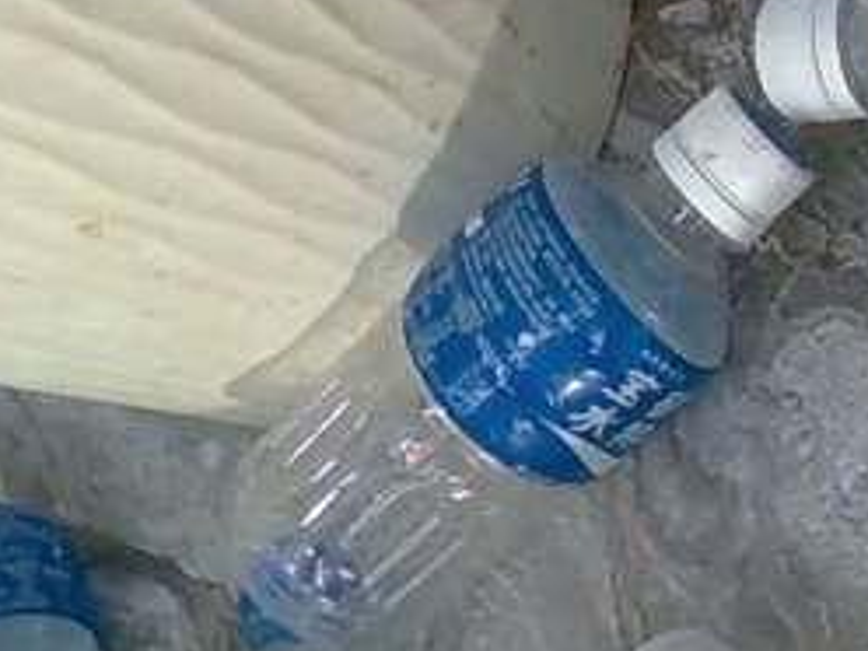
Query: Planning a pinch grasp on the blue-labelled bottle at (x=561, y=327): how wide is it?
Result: 6.2 centimetres
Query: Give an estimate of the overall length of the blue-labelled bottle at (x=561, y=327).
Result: 16.1 centimetres
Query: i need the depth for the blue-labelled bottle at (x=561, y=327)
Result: 28.7 centimetres
